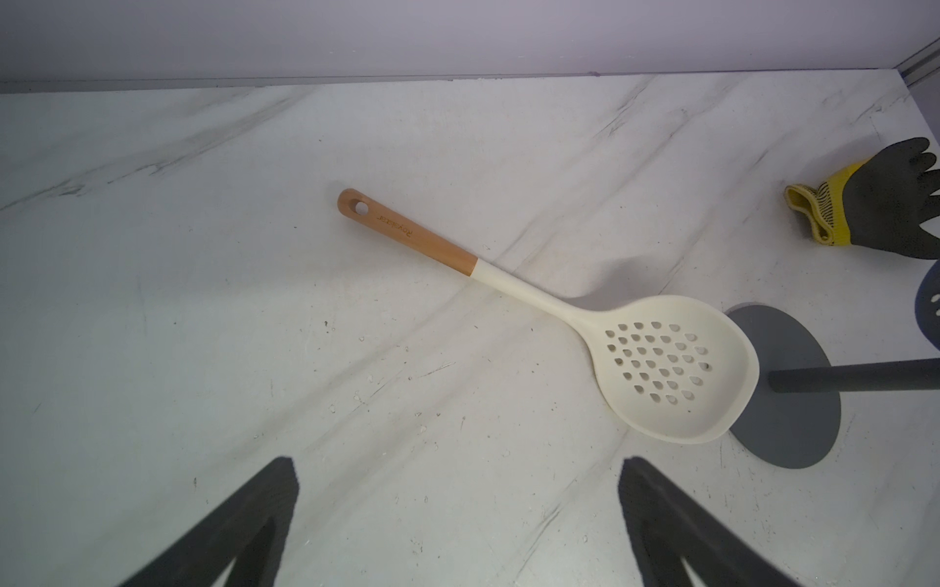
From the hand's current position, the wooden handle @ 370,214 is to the left.
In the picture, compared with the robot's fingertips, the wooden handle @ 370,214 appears higher.
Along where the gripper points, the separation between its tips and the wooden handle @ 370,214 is 20 cm.
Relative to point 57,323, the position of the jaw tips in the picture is lower.
